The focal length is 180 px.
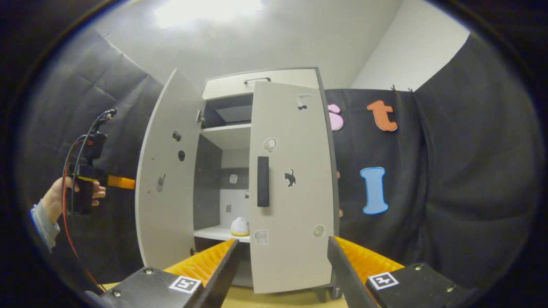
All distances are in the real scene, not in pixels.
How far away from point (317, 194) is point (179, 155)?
1.501 feet

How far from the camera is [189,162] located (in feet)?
1.870

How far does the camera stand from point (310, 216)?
1.410ft

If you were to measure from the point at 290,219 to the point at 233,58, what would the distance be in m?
2.201

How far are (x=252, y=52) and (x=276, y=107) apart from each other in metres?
1.810

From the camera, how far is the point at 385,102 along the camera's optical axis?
1.070 metres

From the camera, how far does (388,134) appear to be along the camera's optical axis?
0.992 metres

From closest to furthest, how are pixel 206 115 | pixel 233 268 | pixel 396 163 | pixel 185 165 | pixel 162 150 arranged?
pixel 233 268, pixel 162 150, pixel 185 165, pixel 206 115, pixel 396 163

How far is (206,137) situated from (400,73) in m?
1.853

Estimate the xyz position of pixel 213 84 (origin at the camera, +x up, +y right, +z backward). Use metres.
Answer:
(0.393, -0.298, -0.746)

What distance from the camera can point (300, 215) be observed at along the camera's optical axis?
42.5cm

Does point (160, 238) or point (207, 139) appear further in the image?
point (207, 139)

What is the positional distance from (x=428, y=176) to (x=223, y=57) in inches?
98.08

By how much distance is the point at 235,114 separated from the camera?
0.869 metres

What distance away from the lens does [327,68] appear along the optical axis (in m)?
2.159

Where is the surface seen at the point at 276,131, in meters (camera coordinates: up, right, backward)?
(0.074, 0.008, -0.495)

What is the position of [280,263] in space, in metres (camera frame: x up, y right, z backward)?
(-0.324, 0.014, -0.364)

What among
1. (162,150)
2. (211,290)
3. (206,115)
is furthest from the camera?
(206,115)

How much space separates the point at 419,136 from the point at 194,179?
140.2 centimetres

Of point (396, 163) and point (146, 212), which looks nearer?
point (146, 212)

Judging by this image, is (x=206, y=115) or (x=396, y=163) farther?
(x=396, y=163)

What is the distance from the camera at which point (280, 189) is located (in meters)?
0.440

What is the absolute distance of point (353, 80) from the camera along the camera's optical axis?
2357 millimetres
